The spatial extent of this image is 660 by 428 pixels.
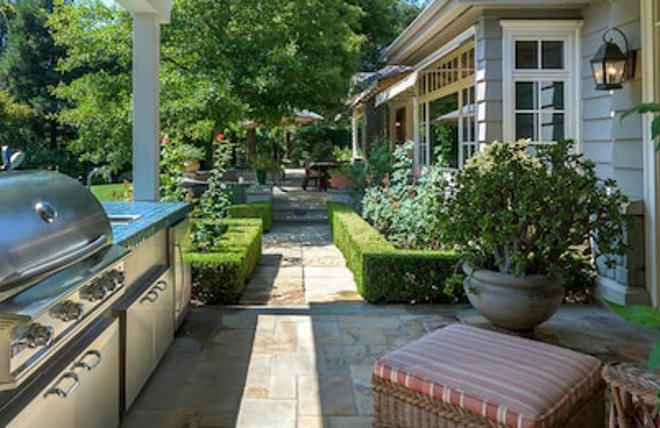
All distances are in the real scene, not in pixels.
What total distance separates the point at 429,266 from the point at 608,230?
142 centimetres

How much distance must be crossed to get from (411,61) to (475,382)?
30.0 ft

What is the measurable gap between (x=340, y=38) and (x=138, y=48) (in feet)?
17.5

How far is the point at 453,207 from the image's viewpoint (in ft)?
13.0

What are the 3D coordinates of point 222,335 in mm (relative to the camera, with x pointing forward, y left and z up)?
(3992, 813, -896)

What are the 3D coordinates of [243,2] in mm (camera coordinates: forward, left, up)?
(8225, 1403, 3441)

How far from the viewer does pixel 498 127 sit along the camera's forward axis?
584 cm

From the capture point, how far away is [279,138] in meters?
19.8

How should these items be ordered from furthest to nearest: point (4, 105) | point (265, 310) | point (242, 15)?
point (4, 105) > point (242, 15) > point (265, 310)

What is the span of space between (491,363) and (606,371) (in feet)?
1.71

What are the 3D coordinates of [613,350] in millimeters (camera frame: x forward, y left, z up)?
(3837, -1881, -894)

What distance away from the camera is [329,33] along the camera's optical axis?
908 cm

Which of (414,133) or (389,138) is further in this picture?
(389,138)

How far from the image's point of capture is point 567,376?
237cm

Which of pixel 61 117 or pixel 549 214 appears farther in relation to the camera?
pixel 61 117

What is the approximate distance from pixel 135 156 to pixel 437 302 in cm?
297

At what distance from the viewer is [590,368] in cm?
248

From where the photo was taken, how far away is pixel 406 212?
5772 mm

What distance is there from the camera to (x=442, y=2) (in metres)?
6.29

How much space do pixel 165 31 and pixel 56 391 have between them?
712 cm

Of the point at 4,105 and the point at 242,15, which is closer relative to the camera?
the point at 242,15

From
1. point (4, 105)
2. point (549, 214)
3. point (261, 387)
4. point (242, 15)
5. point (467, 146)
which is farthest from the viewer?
point (4, 105)

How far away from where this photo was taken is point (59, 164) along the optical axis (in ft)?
57.0
